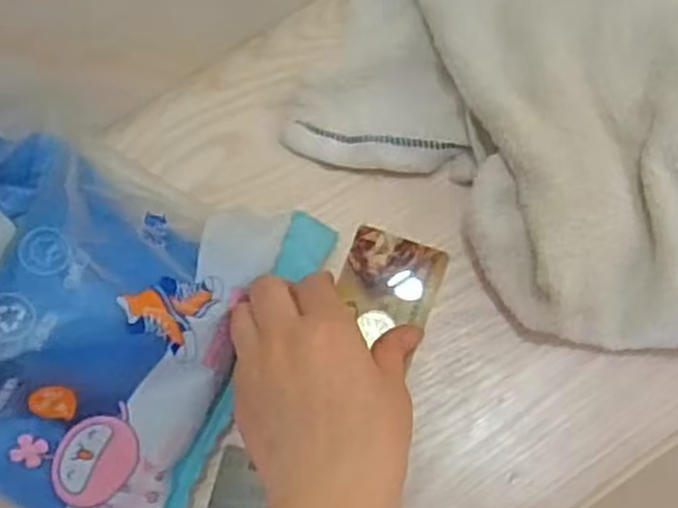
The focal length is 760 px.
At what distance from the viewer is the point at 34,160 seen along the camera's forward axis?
0.387m

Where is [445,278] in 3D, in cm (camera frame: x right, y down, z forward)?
(6.1, 1.5, 42.4)

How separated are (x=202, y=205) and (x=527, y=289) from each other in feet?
0.592

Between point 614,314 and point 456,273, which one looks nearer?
point 614,314

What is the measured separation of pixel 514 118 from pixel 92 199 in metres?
0.212

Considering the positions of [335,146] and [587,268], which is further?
[335,146]

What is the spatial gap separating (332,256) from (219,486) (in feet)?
0.461

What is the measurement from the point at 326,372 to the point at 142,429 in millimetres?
106

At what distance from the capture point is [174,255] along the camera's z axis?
0.391 m

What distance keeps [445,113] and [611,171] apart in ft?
0.321

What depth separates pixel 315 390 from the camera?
1.077 feet

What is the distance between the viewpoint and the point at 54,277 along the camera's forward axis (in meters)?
0.351

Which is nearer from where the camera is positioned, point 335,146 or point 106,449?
point 106,449

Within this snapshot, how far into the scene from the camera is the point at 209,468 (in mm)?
410

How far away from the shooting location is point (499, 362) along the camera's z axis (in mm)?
409

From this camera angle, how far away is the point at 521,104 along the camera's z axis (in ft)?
1.292

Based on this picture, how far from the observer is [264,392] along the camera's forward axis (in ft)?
1.119

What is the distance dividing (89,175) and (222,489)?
0.574 feet

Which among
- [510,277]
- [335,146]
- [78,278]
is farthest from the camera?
[335,146]

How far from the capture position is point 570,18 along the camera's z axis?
0.415 metres

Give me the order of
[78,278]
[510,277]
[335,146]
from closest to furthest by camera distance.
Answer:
[78,278]
[510,277]
[335,146]

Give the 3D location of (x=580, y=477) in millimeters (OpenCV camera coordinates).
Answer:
(130, 119, 384)

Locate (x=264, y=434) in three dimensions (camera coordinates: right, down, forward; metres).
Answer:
(-0.033, 0.081, 0.336)
